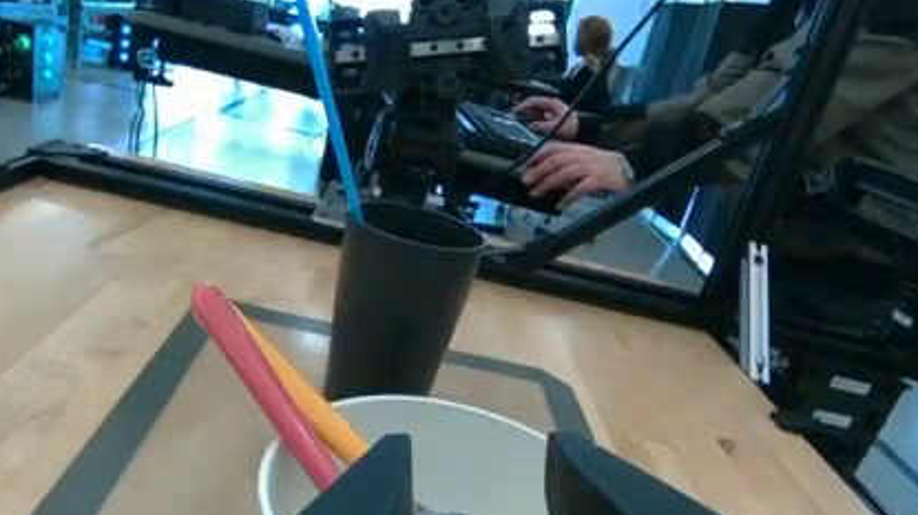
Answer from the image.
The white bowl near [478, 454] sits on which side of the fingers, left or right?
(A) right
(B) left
(A)
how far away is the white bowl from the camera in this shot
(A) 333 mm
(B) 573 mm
(A)
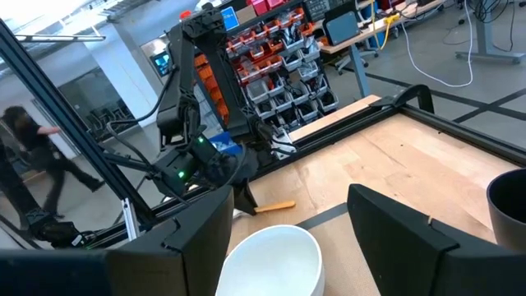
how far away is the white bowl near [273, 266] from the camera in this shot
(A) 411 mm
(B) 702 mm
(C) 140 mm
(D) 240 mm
(A)
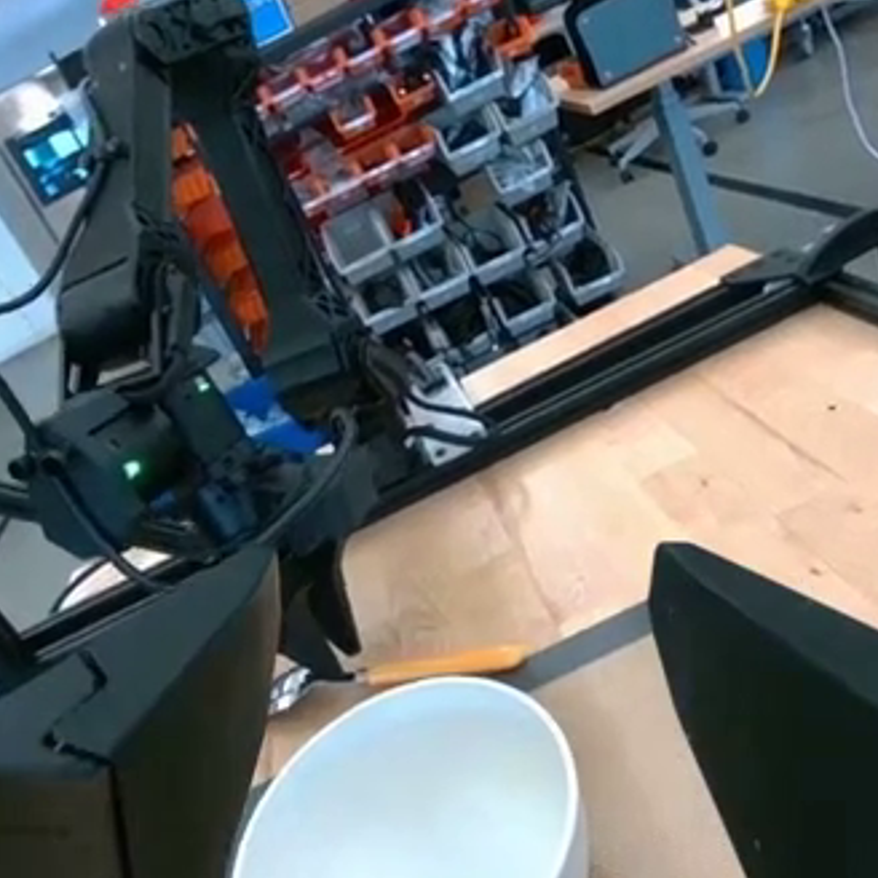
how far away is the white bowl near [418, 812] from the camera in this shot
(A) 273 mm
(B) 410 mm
(B)
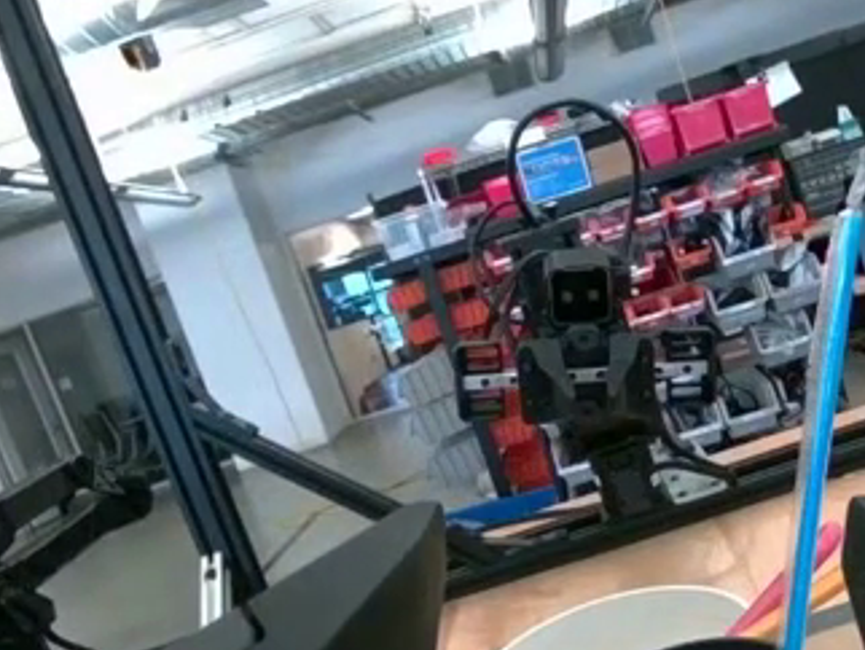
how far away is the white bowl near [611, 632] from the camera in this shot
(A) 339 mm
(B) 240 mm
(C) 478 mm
(C)
